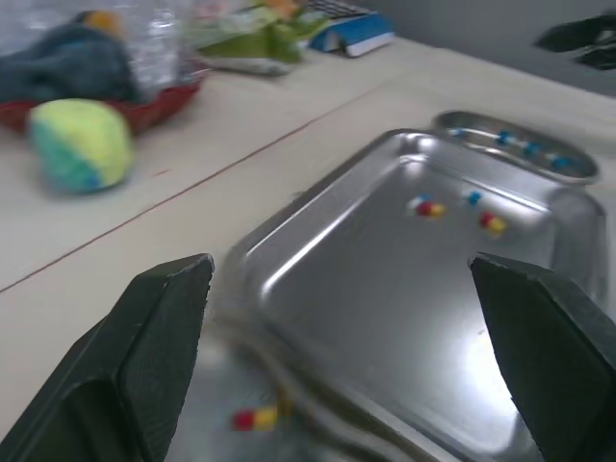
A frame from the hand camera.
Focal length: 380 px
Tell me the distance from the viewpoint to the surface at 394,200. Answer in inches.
13.3 inches

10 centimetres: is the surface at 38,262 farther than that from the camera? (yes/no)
yes

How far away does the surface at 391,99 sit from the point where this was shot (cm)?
51.9 centimetres

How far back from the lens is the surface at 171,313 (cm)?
7.4 centimetres

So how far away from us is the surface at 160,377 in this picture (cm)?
6.9 centimetres

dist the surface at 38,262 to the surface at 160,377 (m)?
0.220 metres

